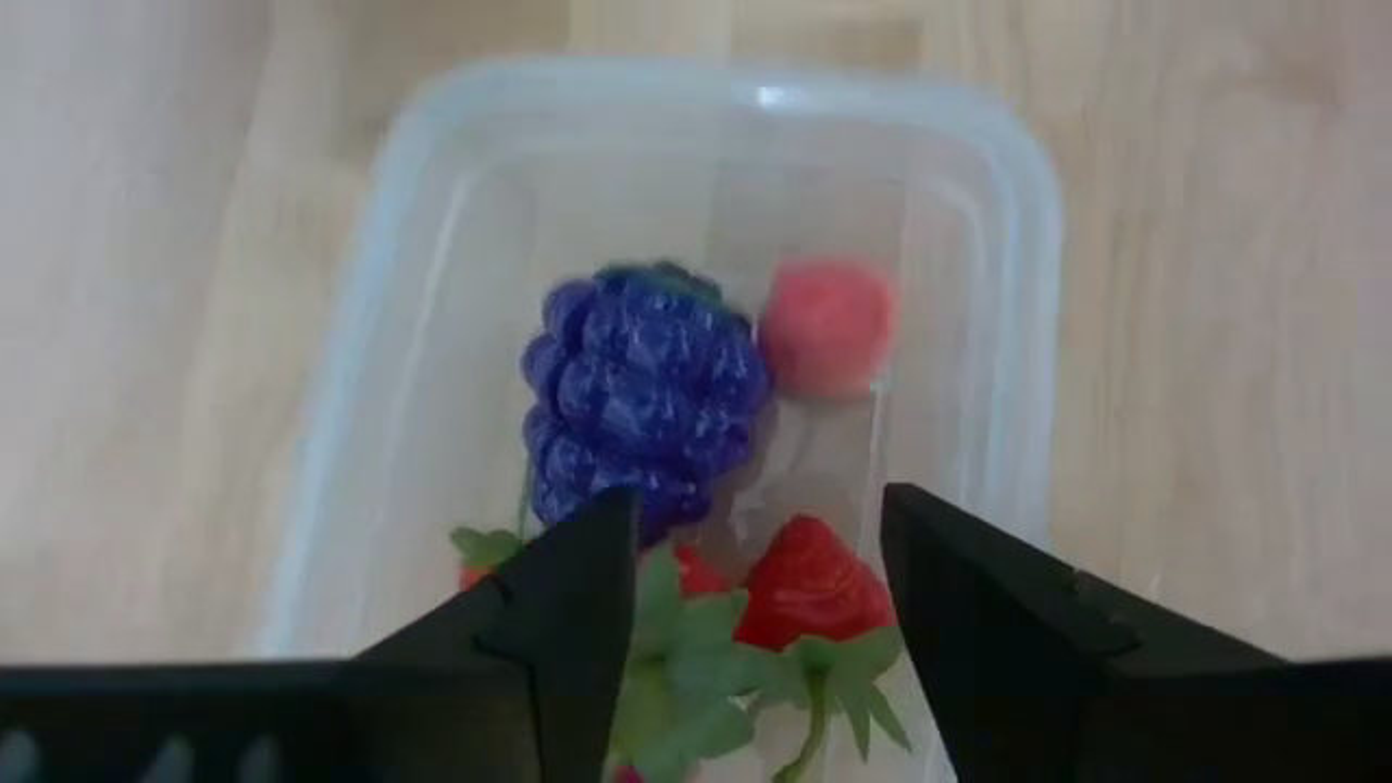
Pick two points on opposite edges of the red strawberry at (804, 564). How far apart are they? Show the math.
Actual span ≈ 2.4 cm
Endpoints: (798, 516), (815, 636)
Apparent span = √((815 − 798)² + (636 − 516)²) = 121 px
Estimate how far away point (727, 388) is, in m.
0.13
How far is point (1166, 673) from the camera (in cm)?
5.2
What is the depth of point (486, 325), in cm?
18.1
